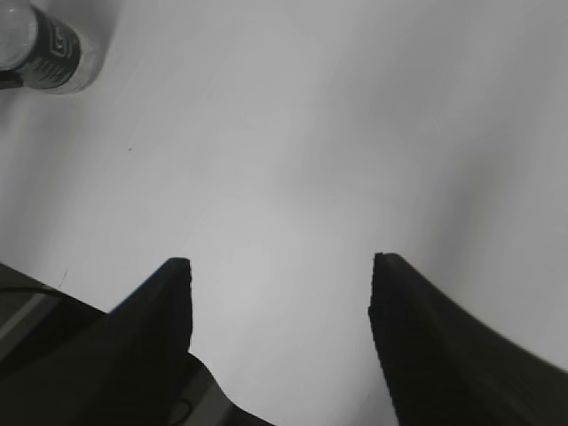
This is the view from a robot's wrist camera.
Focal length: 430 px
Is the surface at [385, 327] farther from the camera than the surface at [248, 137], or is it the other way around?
The surface at [248, 137].
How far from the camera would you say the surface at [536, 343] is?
34.0 cm.
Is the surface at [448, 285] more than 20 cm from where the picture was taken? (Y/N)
Y.
